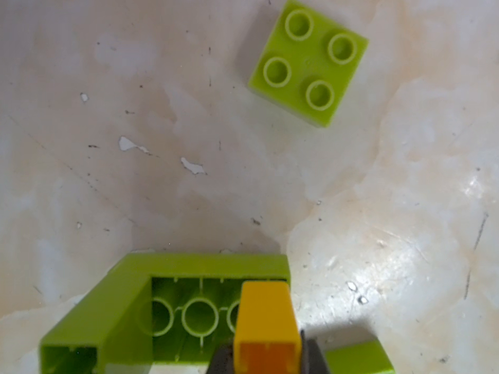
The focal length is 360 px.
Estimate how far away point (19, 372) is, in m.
0.152
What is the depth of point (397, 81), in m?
0.143
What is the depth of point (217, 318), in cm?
12.0
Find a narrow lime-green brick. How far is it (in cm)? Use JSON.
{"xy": [311, 56], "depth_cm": 12.3}
